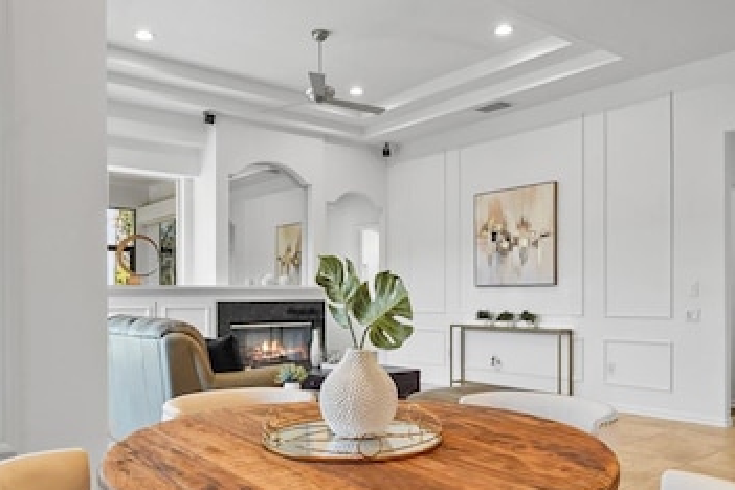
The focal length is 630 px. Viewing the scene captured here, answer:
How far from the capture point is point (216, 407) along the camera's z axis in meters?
1.99

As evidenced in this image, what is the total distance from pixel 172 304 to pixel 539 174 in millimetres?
3853

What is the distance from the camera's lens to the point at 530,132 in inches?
255

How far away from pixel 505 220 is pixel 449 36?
2240mm

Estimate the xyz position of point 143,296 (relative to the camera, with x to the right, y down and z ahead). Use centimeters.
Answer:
(-215, 50, 600)

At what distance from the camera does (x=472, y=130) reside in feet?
23.2

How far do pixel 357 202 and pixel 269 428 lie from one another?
786cm

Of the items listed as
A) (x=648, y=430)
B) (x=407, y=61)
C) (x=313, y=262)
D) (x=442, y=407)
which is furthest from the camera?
(x=313, y=262)

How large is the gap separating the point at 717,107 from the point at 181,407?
484 cm

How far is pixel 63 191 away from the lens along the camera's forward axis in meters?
2.16

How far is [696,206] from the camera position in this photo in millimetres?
5128

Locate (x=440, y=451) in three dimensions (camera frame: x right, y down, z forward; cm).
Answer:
(16, 45, 132)

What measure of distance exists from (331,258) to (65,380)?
122 centimetres

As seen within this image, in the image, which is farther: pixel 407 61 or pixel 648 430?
pixel 407 61

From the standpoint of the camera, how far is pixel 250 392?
2098 millimetres

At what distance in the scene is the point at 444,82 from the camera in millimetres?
6075

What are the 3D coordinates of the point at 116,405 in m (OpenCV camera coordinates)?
(-1.63, 1.05, 4.01)

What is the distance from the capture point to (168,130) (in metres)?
6.42

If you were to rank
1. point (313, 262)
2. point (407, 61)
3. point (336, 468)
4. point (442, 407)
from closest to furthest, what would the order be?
point (336, 468), point (442, 407), point (407, 61), point (313, 262)

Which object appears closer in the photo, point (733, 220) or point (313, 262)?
point (733, 220)

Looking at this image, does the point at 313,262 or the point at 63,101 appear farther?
the point at 313,262

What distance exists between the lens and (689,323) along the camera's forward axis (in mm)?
5097

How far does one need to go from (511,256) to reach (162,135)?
12.3ft
